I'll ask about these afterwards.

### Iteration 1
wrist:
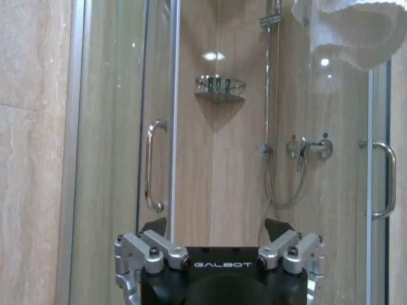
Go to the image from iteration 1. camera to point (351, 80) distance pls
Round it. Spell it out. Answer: ninety centimetres
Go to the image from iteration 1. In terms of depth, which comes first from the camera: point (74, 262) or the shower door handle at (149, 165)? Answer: the shower door handle at (149, 165)

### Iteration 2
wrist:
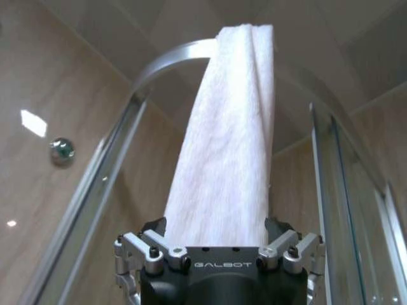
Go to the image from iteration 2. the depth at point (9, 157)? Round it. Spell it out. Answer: seventy-six centimetres

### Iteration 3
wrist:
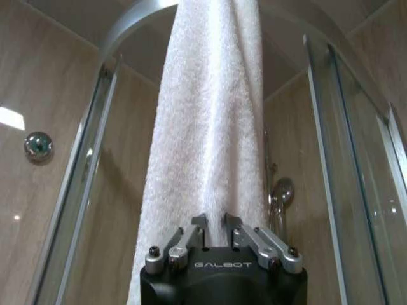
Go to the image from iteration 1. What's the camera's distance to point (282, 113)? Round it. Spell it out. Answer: one hundred eight centimetres
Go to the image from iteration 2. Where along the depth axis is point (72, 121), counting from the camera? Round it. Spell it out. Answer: ninety-two centimetres
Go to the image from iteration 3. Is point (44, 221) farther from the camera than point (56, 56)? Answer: no
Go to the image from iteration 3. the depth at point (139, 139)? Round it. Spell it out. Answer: one hundred four centimetres
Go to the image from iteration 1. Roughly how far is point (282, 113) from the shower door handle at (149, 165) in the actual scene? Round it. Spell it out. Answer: eighty-five centimetres
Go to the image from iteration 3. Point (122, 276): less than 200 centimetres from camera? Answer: yes
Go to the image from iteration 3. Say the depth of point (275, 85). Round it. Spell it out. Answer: one hundred thirteen centimetres
